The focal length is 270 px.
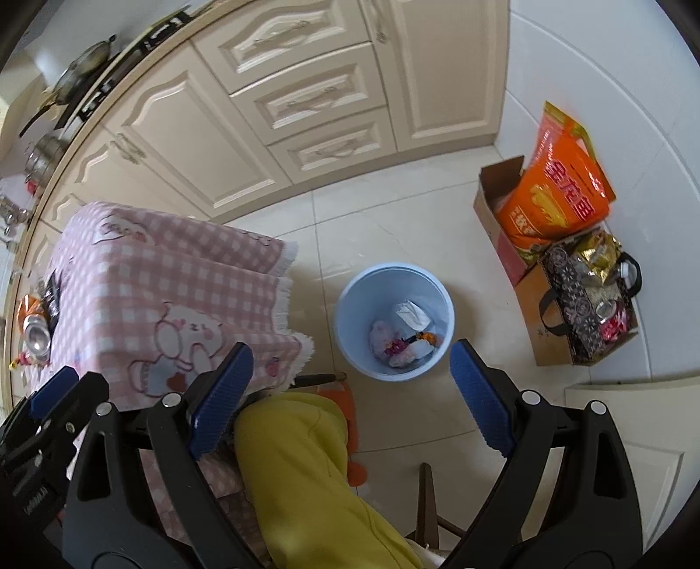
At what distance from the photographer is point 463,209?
0.85m

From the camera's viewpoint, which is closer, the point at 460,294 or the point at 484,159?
the point at 460,294

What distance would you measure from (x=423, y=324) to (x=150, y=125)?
998mm

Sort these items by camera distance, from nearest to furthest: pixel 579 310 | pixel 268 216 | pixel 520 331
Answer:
pixel 579 310 → pixel 520 331 → pixel 268 216

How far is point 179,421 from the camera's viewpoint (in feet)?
0.20

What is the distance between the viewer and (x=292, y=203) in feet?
3.43

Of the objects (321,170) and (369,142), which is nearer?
(369,142)

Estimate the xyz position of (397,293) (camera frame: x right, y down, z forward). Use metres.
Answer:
(0.118, 0.062, 0.692)

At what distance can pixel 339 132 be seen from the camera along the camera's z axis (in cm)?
77.6

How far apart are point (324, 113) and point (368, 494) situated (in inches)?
45.30

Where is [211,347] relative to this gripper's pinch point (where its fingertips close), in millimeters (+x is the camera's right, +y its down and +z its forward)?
(-135, 38, 97)

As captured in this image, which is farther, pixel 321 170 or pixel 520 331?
pixel 321 170

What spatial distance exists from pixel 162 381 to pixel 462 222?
88.3cm

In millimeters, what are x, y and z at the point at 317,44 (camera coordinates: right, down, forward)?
(-84, -551, 487)

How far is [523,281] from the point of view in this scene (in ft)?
2.02

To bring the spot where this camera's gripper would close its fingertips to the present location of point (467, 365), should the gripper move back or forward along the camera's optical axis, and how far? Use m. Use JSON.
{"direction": "back", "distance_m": 0.034}

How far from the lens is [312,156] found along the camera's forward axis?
0.86 m

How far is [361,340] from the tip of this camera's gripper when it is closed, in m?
0.56

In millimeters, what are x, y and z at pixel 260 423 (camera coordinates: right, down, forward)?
(-115, 194, 286)

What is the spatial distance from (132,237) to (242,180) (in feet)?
2.50

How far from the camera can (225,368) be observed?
0.291 feet

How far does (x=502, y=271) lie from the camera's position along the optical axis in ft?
2.45

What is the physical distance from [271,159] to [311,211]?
260 mm

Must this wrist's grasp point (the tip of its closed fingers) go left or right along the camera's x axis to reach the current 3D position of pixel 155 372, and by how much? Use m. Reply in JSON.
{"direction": "left", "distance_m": 0.163}

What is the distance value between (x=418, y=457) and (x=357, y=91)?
3.457 feet

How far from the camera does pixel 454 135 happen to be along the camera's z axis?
0.83 metres

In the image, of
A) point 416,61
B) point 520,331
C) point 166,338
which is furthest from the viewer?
point 520,331
